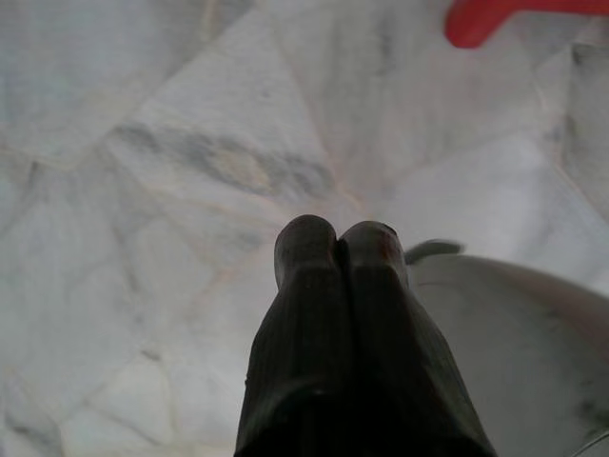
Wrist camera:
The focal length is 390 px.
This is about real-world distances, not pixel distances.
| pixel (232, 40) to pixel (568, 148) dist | 0.59 metres |
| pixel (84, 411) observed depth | 0.67 metres |
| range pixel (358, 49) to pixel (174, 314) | 0.54 metres |
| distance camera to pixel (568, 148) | 0.63 metres |
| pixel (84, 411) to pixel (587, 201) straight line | 0.92 metres |
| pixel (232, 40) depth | 0.65 metres |
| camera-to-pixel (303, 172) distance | 0.65 metres |
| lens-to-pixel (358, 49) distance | 0.64 metres |
